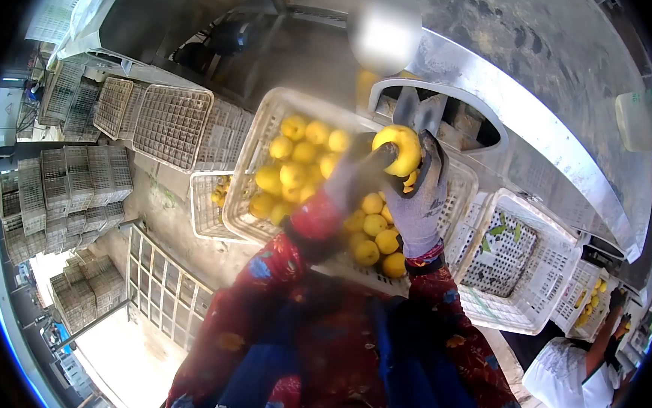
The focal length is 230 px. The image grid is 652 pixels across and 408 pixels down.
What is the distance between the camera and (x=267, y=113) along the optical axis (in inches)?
19.66

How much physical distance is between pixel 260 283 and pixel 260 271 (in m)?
0.018

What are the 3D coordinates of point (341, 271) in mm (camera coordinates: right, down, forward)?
(37, 160, 530)

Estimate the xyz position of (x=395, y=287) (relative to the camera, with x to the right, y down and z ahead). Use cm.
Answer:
(17.6, 21.5, 54.7)

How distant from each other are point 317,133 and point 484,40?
482 millimetres

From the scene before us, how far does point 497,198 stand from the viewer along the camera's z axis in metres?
0.439

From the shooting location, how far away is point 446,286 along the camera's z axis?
1.017 ft

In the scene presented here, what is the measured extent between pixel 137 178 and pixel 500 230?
114.50 inches

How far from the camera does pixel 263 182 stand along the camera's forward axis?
23.63 inches

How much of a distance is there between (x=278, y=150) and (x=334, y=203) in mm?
332

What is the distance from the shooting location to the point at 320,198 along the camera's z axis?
0.993ft

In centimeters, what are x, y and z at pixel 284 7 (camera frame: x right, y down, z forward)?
(-22.3, -102.1, 86.0)

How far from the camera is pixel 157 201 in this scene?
180.3cm

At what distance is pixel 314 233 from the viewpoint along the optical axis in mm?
320

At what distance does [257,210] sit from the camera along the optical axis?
630 mm

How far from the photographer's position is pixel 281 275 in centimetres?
32.3
